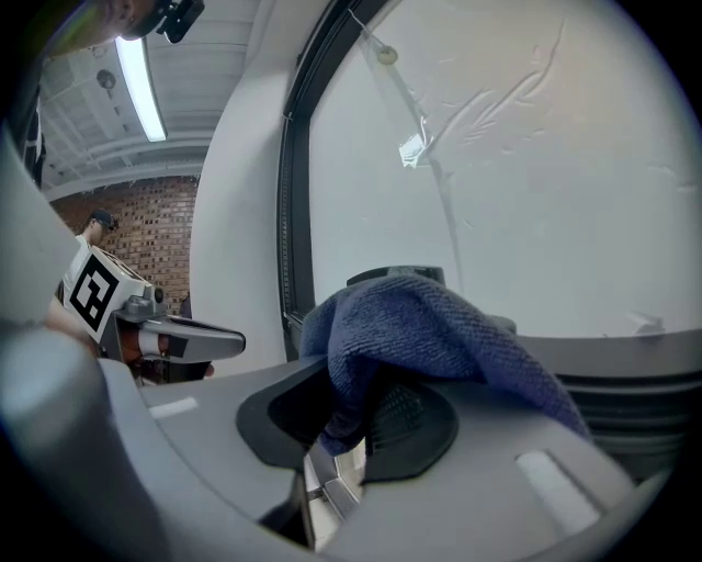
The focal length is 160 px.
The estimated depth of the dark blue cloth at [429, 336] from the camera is 3.0 inches.
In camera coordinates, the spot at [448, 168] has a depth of 5.2 inches.
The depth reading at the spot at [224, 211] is 17.3 inches.
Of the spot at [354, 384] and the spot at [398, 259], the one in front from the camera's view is the spot at [354, 384].
